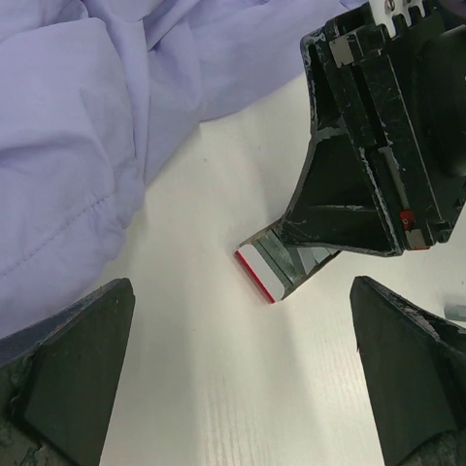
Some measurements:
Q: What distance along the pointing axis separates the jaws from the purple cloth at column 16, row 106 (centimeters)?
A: 5.8
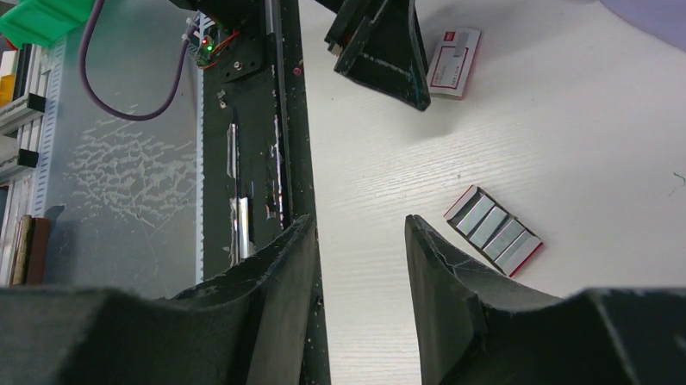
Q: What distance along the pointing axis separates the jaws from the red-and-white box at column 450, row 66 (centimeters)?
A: 22.9
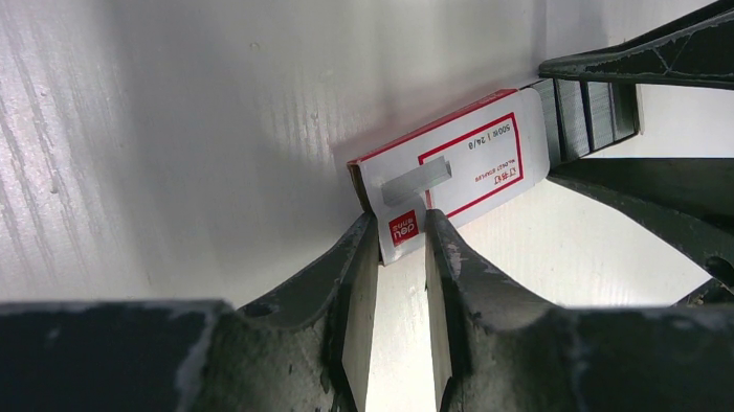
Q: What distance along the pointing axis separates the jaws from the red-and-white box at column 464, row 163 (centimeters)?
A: 1.5
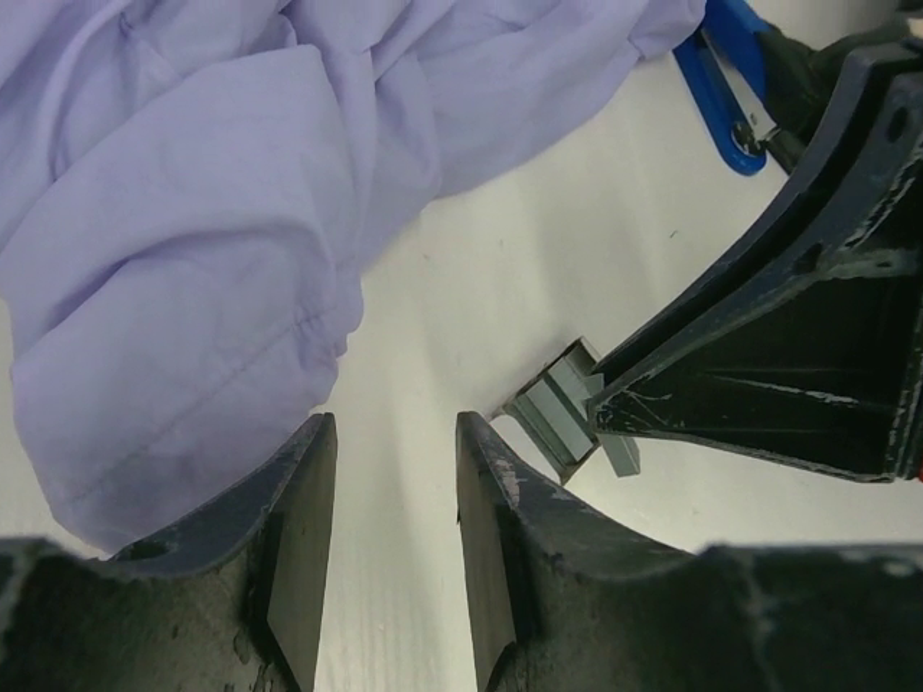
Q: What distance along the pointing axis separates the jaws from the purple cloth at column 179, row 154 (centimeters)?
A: 6.2
